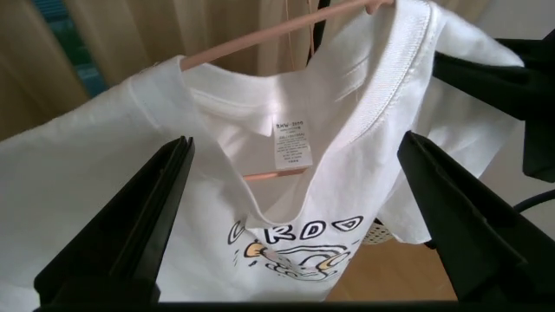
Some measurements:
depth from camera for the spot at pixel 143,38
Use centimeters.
59.1
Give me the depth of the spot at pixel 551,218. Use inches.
40.2
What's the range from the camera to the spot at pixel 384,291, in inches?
47.1
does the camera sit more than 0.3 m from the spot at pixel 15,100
yes
